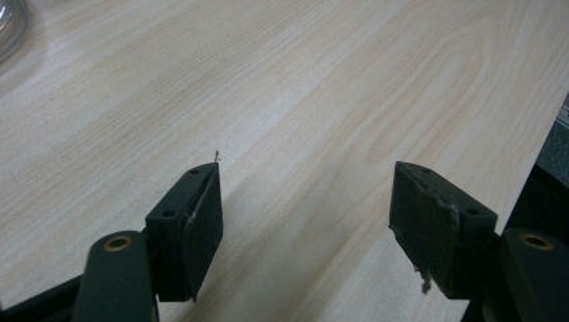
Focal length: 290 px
Query: How far is the wood grain @ x=302, y=87 from where the picture was taken, in cm?
Result: 14.6 centimeters
Query: How far is pixel x=505, y=86 from where the picture was taken, in cm?
Result: 17.0 centimeters
Query: How far is pixel x=389, y=102 from where the picture was taken, in cm?
Result: 15.1 centimeters
